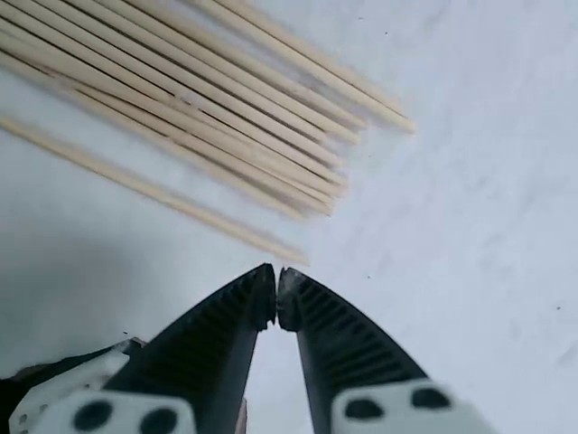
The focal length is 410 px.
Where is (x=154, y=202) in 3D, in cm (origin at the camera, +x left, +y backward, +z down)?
(6.5, -20.6, -0.5)

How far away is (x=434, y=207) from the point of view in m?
0.225

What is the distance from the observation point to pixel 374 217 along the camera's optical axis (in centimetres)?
22.2

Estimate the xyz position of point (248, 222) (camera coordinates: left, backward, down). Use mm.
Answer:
(19, -215, 6)

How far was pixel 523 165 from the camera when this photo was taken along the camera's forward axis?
225mm

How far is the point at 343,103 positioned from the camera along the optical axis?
0.205 metres

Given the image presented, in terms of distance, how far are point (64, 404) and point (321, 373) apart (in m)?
0.049

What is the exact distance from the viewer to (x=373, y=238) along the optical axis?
22.5cm

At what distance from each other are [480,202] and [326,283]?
96 millimetres

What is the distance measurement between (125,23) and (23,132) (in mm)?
69

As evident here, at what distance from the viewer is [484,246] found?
235mm

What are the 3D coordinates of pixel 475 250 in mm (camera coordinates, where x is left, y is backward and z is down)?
(-109, -235, 22)

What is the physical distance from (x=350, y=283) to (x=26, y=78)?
189 mm

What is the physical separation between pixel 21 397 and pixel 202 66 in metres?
0.192

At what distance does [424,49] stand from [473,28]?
0.027 metres

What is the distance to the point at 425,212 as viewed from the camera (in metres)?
0.225

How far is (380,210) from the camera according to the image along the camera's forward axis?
0.222 m

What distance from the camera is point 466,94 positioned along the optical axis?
21.1 centimetres
